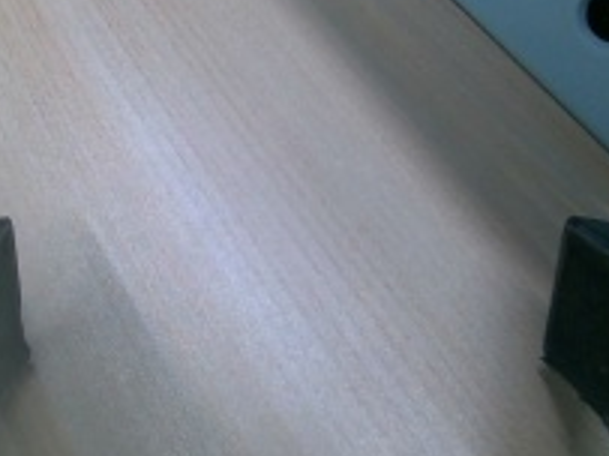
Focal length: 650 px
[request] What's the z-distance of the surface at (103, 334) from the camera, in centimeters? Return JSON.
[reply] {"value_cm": 10.1}
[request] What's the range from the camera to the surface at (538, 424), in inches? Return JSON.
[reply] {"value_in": 4.0}
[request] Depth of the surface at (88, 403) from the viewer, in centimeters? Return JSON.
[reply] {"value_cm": 9.6}
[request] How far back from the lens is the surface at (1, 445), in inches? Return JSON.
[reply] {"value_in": 3.6}
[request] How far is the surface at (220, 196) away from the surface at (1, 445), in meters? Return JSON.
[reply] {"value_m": 0.053}
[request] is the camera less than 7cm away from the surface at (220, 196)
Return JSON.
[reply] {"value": false}
